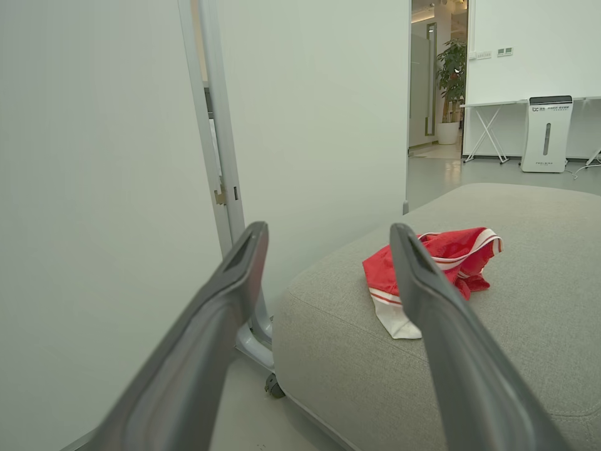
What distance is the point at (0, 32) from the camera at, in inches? 17.5 inches.
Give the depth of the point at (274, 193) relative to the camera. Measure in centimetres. 88.0 centimetres.
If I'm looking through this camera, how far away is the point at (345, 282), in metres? 0.572 metres.
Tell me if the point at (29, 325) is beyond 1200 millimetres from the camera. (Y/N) N.
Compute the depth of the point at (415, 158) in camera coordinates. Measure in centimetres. 382.9 centimetres.
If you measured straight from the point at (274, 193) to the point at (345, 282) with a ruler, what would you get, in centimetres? 39.8 centimetres.
